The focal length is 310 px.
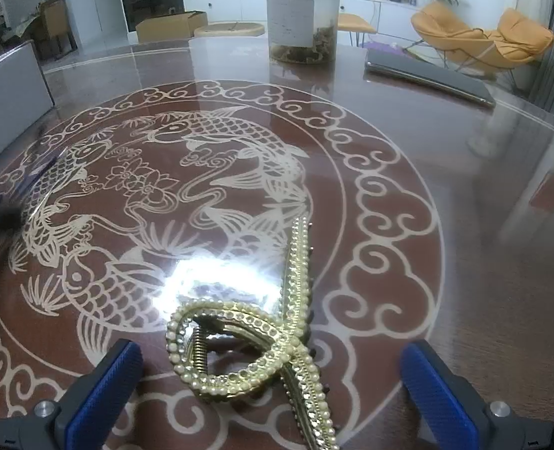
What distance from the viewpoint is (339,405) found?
0.339ft

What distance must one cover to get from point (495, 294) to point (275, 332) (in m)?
0.124

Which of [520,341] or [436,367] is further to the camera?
[520,341]

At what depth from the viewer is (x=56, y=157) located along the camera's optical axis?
22.9 cm

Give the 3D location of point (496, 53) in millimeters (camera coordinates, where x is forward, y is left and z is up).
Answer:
(1475, -1490, 1213)

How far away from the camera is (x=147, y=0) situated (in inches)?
95.68

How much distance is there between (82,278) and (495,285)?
8.93 inches

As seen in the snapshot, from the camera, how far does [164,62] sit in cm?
38.5

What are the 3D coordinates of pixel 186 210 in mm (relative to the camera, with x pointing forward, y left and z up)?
(174, 52, 9)

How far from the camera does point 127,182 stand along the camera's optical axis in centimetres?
19.5

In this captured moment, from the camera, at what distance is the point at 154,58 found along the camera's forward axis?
0.406 m

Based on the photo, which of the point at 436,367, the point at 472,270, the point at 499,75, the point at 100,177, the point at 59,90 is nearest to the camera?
the point at 436,367

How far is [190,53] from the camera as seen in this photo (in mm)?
401

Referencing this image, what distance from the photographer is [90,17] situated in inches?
110.68

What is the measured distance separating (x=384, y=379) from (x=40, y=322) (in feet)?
0.563

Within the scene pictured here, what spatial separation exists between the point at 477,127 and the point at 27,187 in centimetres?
42.6

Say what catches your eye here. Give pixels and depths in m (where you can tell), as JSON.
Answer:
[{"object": "closed laptop", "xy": [429, 76], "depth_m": 0.320}, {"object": "jar", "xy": [303, 13], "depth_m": 0.292}, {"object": "gold hair clip", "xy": [264, 346]}, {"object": "table", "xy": [514, 261], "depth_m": 0.148}]

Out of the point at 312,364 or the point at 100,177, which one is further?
the point at 100,177
